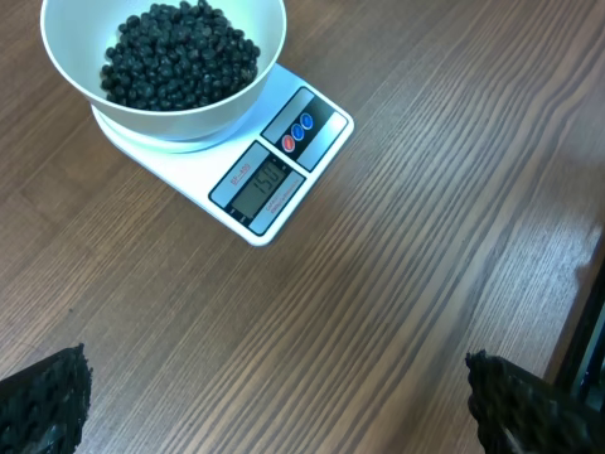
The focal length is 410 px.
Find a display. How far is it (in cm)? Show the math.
Position in the image: (264, 184)
Edges: (239, 212), (277, 167)
Size in the image = √((277 - 239)² + (212 - 167)²) = 59 px
Actual size ≈ 5.1 cm
Depth = focal length × actual size / size in the image = 410 × 5.1 / 59 = 35.4 cm
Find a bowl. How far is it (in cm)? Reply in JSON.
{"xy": [81, 23], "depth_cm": 30.7}
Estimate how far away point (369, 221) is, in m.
0.36
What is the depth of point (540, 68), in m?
0.44
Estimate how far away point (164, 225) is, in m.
0.34
